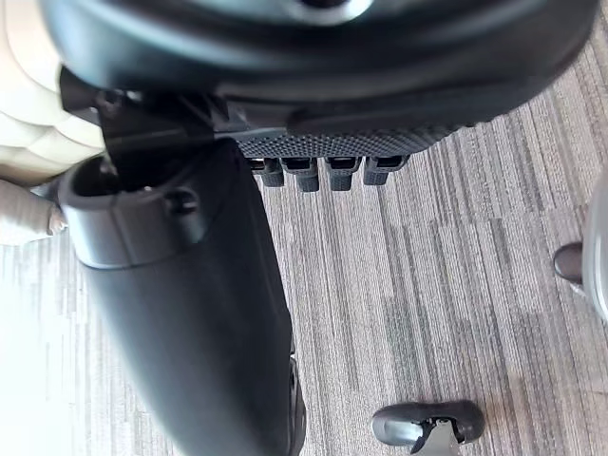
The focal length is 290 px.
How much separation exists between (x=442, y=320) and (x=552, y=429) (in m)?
0.251

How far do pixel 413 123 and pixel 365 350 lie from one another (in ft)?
1.995

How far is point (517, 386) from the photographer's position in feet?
1.692

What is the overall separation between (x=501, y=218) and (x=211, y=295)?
2.083 feet

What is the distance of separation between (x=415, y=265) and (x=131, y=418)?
78.8 cm

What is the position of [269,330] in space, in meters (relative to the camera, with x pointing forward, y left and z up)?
(0.062, 0.009, -0.021)

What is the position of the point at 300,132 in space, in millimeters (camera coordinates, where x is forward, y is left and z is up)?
(63, 2, 22)

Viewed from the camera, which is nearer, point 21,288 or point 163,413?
point 163,413

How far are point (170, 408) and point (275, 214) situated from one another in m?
0.662

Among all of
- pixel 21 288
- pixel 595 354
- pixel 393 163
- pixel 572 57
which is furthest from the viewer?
pixel 21 288

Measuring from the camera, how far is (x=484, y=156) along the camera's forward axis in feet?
1.887

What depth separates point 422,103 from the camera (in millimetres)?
53

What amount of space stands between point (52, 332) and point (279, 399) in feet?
3.548

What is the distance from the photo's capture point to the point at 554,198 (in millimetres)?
529

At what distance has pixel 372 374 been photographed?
1.944 feet

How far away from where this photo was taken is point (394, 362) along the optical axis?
0.582m

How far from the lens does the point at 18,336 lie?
862 millimetres

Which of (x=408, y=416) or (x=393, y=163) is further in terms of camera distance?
(x=408, y=416)

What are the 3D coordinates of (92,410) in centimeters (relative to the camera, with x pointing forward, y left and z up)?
(75.9, 58.8, -48.0)

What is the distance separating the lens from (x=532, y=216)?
0.536m

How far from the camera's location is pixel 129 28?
41mm

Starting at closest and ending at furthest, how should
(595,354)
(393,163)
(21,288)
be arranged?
(393,163) → (595,354) → (21,288)

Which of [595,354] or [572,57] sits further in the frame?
[595,354]
